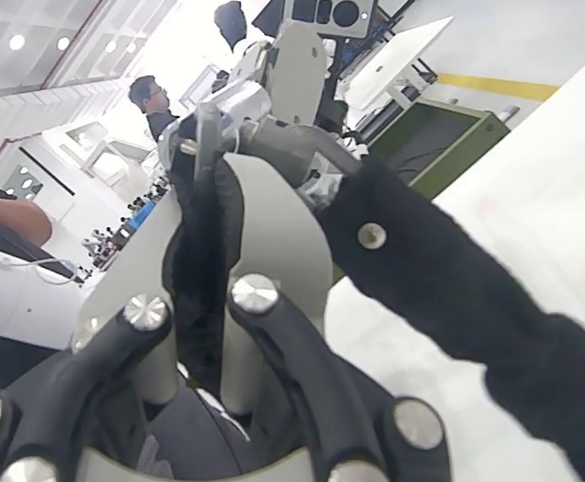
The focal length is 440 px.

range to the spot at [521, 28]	3296mm
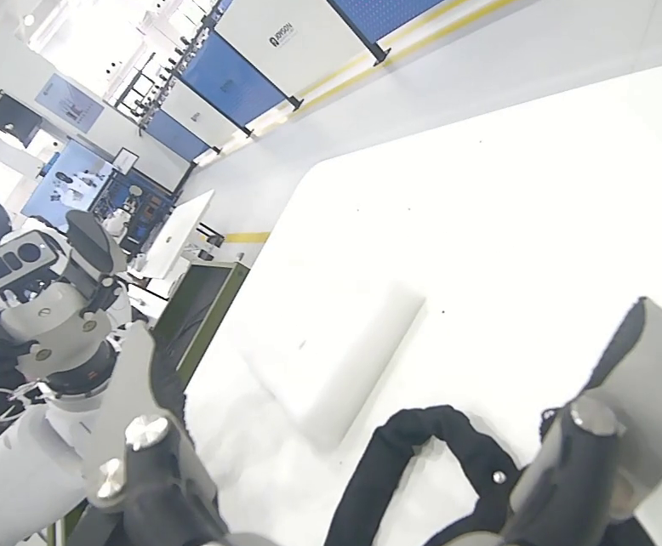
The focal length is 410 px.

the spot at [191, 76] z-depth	5098mm
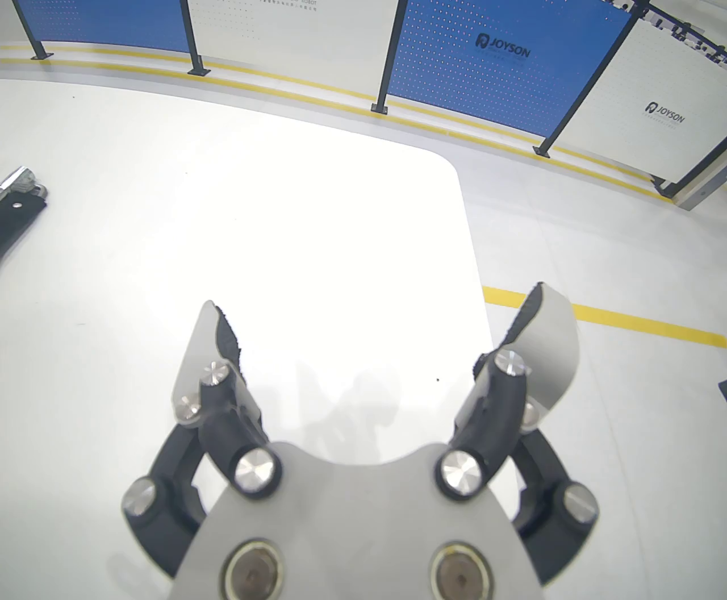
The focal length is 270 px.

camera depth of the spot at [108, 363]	186mm
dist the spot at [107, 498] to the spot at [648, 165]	3596mm
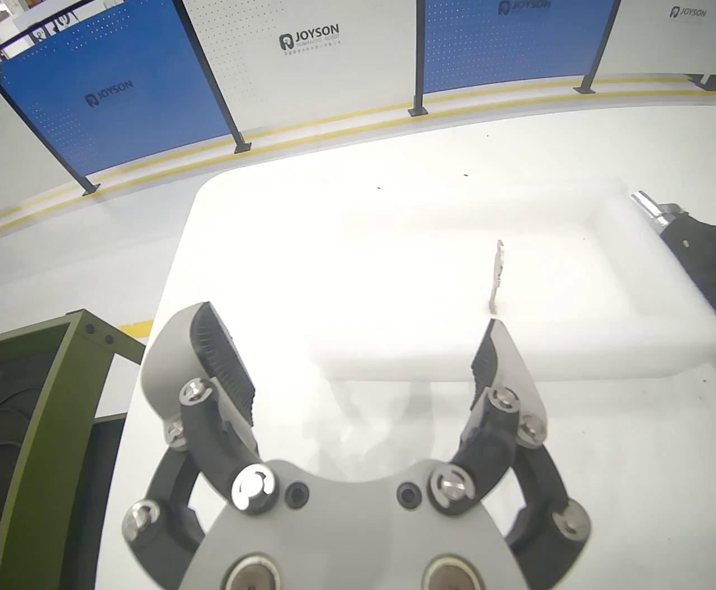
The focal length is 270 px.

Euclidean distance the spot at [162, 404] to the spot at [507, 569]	102mm
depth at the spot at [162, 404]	86mm
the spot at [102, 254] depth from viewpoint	1796mm
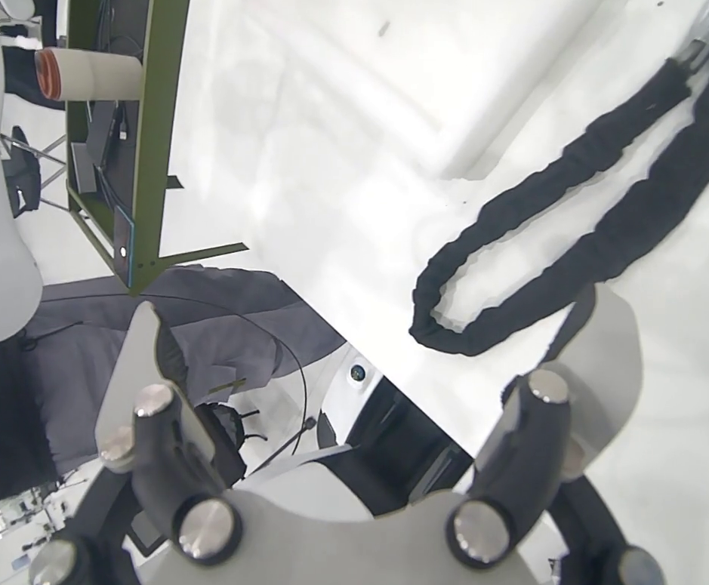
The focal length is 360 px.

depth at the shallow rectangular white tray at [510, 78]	208mm
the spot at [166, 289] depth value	1002mm
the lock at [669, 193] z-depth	201mm
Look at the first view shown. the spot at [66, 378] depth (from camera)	70mm
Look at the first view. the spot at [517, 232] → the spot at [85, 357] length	458mm
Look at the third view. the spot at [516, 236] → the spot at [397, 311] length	1608mm
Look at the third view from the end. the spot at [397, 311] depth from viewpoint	257mm
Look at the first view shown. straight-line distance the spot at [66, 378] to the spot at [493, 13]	4708mm
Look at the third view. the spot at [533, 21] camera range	1633mm
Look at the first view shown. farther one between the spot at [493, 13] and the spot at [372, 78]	the spot at [493, 13]
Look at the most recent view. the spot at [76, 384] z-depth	719mm
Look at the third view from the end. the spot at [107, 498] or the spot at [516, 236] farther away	the spot at [516, 236]
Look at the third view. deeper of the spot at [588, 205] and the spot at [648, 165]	the spot at [648, 165]
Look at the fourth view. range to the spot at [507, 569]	45mm
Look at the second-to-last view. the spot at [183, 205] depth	1984mm
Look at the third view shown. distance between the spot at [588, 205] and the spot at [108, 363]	2598mm
